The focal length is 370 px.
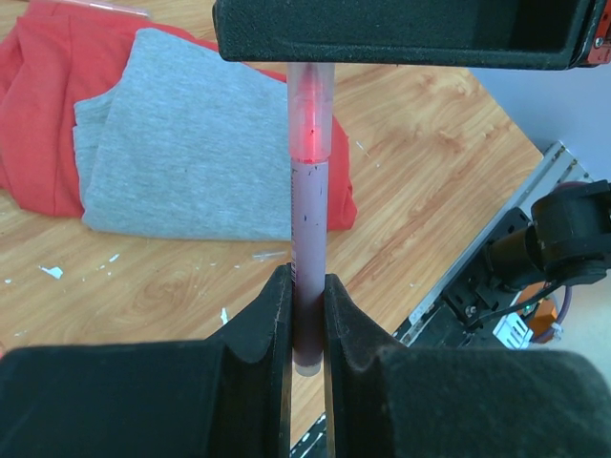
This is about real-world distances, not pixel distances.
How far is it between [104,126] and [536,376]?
0.339 meters

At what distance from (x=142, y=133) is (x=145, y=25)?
14.0cm

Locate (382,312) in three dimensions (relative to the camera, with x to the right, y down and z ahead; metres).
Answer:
(0.072, 0.081, 0.377)

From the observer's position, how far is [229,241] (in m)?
0.342

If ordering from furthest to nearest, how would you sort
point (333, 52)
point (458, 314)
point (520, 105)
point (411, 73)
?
1. point (520, 105)
2. point (411, 73)
3. point (458, 314)
4. point (333, 52)

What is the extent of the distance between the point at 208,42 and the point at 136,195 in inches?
7.84

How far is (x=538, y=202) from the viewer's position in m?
0.367

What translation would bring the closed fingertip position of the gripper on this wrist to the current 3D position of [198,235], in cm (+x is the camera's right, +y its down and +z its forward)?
(-9.5, -1.6, 16.6)

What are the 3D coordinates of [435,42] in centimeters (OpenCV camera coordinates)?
(3.0, -4.5, 8.8)

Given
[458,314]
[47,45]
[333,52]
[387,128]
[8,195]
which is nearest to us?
[333,52]

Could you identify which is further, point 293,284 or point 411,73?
point 411,73

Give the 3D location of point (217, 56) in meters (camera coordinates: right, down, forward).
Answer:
(-0.092, -0.172, 0.362)

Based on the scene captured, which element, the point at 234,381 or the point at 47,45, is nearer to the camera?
the point at 234,381

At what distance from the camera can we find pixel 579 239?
12.90 inches

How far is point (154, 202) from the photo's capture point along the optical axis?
0.977ft

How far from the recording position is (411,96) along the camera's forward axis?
517 millimetres

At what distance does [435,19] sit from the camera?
0.086 meters

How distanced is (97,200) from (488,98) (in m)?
0.571

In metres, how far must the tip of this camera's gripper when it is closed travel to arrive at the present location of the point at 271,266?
0.204

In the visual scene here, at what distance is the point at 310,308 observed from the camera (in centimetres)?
12.2

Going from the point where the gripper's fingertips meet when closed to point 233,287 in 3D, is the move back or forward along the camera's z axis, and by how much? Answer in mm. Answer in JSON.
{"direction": "forward", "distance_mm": 179}

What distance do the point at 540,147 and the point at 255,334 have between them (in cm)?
71.2

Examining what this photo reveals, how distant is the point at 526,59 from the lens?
83 mm

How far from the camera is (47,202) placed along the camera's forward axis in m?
0.282

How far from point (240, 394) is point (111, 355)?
0.019m

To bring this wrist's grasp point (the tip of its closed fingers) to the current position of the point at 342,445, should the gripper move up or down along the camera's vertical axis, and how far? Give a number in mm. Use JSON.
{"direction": "down", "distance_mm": 22}
